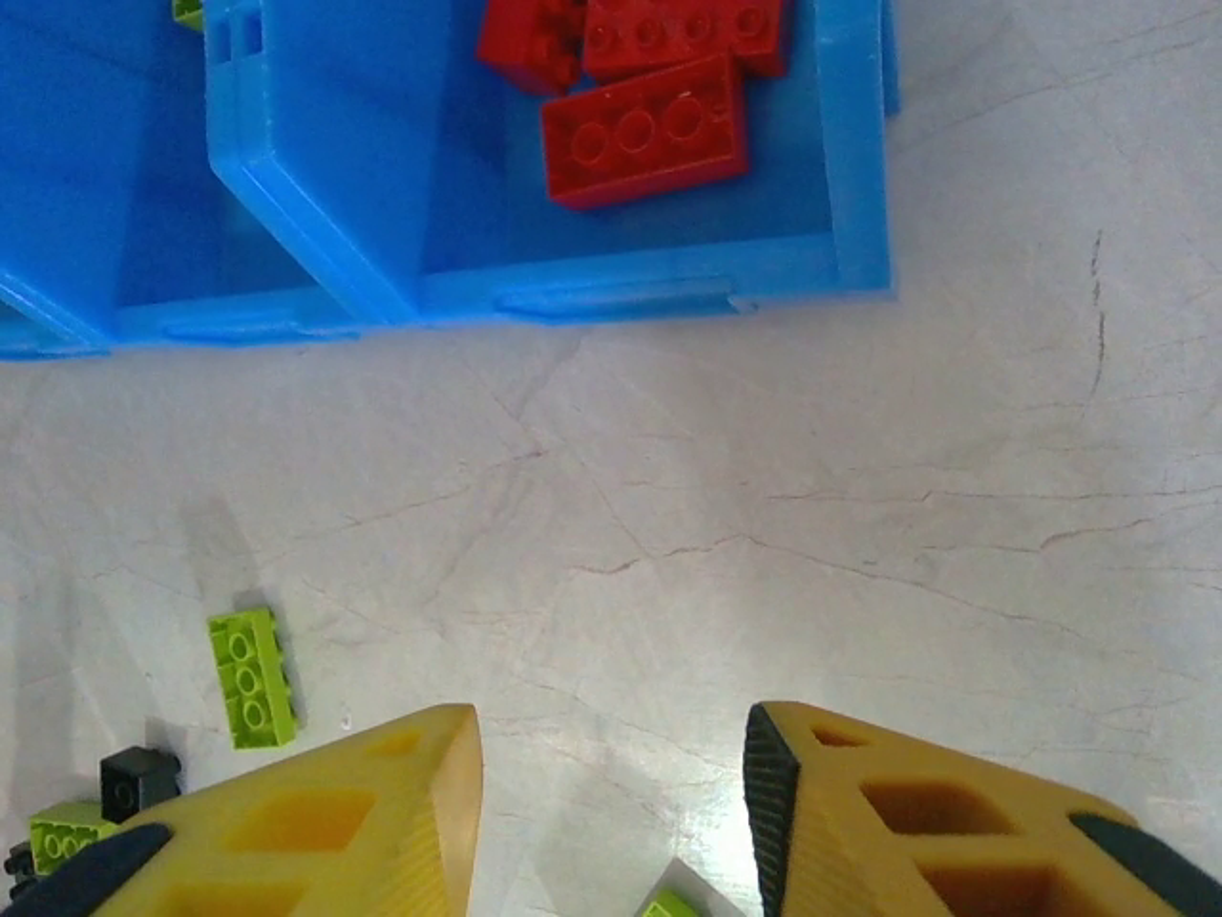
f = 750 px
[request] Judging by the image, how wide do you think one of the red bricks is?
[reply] about 36 millimetres
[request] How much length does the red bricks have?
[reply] about 65 millimetres
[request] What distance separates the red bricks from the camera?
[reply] about 237 millimetres
